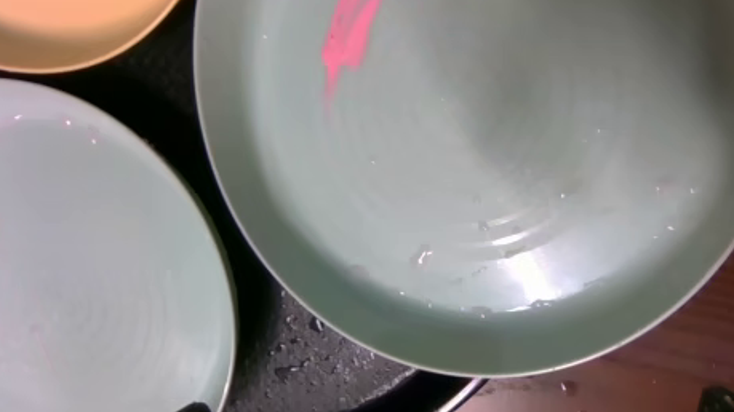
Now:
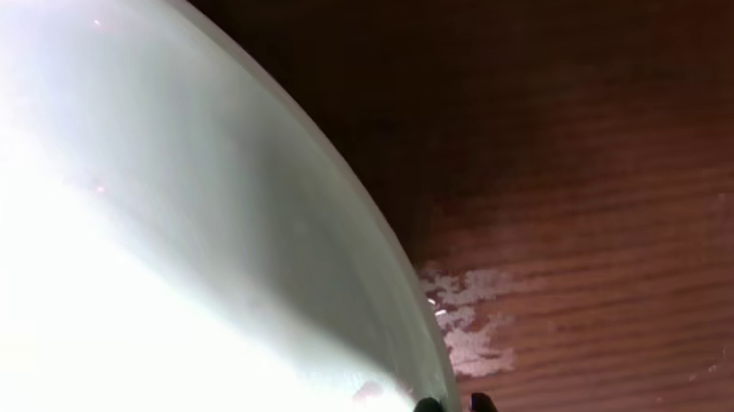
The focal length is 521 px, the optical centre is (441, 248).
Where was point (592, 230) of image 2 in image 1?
out of view
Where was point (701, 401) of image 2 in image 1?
out of view
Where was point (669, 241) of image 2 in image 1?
out of view
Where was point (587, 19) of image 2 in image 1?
out of view
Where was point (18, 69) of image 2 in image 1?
out of view
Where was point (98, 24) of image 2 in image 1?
out of view
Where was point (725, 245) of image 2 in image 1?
out of view
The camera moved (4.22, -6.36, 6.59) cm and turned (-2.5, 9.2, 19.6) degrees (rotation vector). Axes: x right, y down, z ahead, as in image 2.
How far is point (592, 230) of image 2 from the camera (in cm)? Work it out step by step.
In image 1: out of view, so can't triangulate
Estimated depth ≈ 13.1 cm
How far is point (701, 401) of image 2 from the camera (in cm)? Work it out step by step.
In image 1: out of view, so can't triangulate
Estimated depth ≈ 15.4 cm
